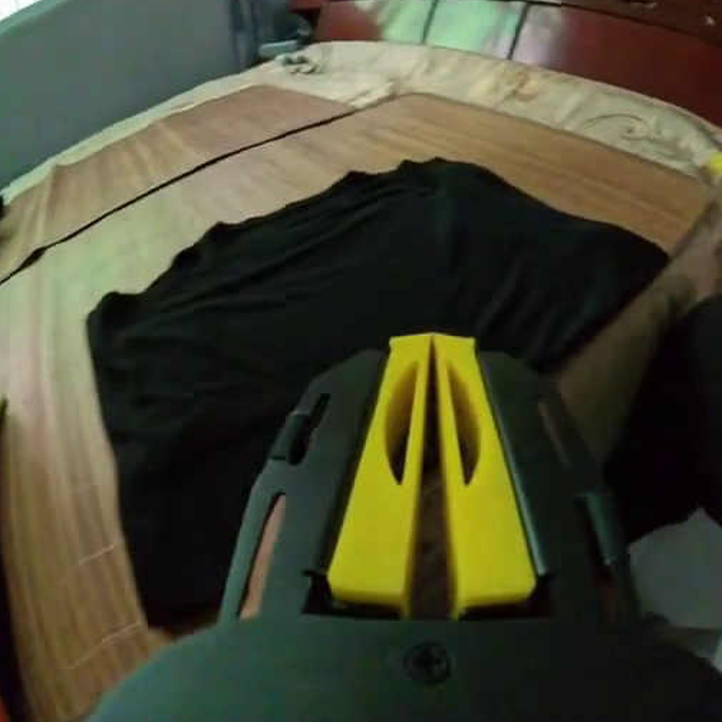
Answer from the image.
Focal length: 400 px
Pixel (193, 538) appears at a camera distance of 25.9 centimeters.
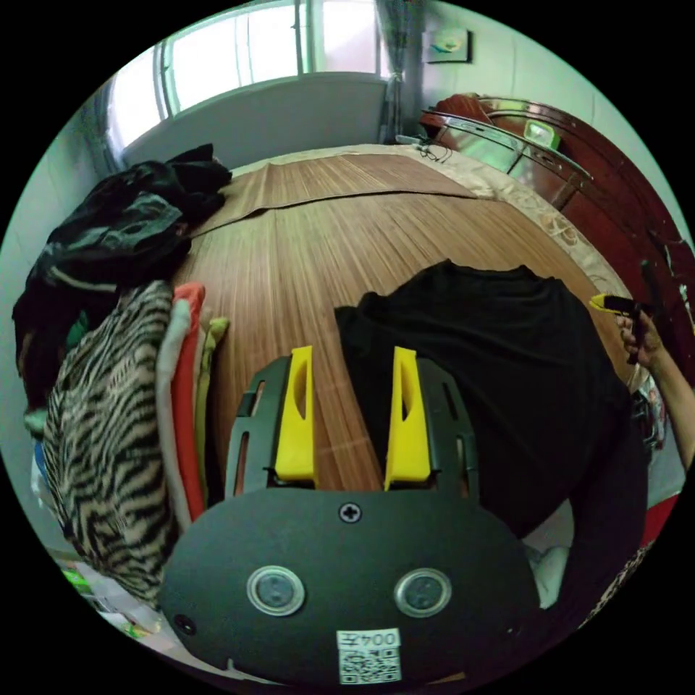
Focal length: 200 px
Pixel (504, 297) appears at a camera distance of 28.6 centimeters.
